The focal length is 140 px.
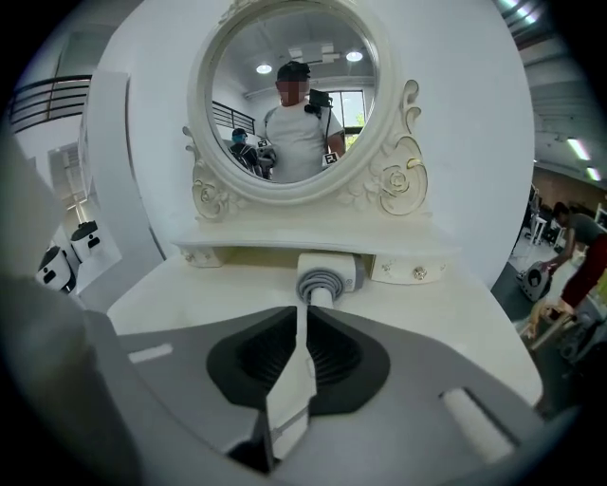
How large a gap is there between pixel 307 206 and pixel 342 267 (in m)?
0.182

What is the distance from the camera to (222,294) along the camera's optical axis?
29.2cm

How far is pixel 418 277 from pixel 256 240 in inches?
14.02

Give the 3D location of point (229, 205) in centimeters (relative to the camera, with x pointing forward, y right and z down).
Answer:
(40.2, -22.6, -10.7)

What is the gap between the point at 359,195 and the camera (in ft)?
1.023

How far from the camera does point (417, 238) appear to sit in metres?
0.271

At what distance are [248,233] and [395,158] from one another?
1.274 feet

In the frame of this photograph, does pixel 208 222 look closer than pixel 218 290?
No

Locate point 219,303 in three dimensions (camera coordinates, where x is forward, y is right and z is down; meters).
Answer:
(0.270, -0.181, 0.136)

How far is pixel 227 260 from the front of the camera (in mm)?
398

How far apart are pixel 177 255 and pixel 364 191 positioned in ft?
2.201

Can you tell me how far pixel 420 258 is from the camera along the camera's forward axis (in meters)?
0.234

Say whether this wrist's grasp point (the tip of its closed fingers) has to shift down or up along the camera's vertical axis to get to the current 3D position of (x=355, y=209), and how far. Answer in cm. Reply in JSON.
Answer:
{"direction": "up", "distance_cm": 12.8}

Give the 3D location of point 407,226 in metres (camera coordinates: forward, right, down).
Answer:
(0.311, 0.261, -0.035)

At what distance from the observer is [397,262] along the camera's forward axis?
0.249m

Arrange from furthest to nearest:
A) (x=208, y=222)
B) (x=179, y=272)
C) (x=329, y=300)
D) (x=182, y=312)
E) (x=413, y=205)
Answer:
(x=208, y=222) > (x=179, y=272) > (x=413, y=205) > (x=182, y=312) > (x=329, y=300)

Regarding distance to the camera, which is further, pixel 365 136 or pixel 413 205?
pixel 413 205

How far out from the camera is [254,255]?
41.6 centimetres

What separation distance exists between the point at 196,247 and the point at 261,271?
0.195 metres

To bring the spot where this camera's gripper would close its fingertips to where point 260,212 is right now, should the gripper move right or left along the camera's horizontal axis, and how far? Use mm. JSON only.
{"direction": "left", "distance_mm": 113}

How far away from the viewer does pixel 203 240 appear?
0.329 meters

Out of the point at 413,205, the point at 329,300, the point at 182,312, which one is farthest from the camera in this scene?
the point at 413,205

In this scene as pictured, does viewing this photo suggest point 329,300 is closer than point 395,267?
Yes

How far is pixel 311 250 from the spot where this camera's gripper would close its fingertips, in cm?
19.3

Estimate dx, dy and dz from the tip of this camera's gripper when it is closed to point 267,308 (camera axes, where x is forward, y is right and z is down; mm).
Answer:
(151, -61, 77)

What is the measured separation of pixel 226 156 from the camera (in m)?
0.343

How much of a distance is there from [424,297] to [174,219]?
3.260ft
